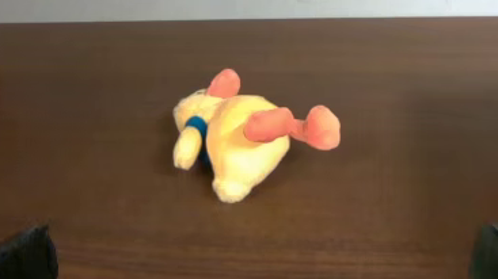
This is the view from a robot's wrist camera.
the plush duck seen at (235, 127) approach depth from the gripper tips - 8.0 inches.
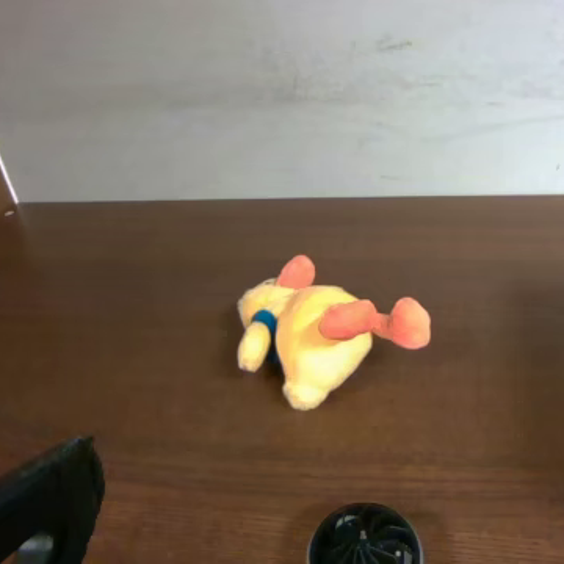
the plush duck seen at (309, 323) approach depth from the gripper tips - 8.0 inches.
